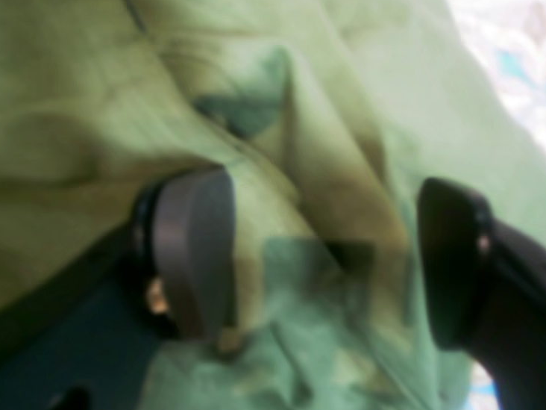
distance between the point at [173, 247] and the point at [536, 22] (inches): 7
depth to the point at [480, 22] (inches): 7
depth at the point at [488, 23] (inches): 7
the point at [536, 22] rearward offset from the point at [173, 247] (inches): 4
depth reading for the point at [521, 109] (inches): 7
